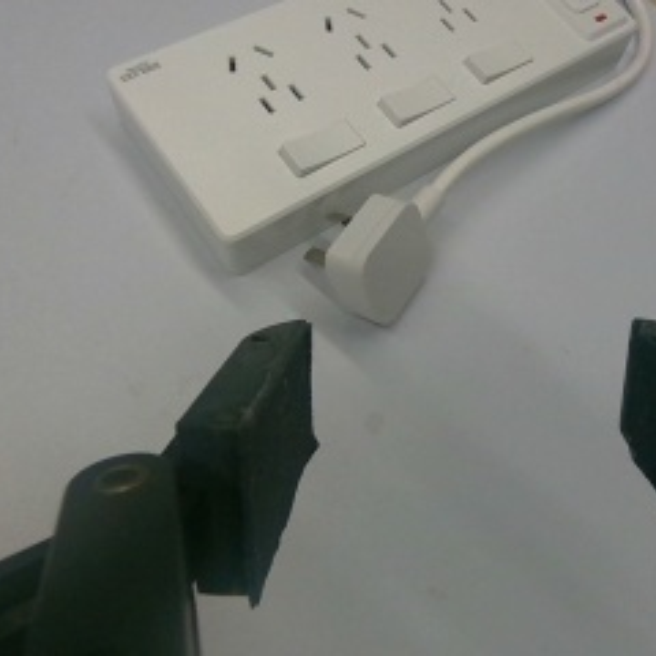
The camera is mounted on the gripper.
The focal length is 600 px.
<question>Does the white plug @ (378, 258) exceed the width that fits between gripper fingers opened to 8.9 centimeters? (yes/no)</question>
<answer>no</answer>
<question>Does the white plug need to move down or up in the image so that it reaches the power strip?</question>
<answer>up</answer>
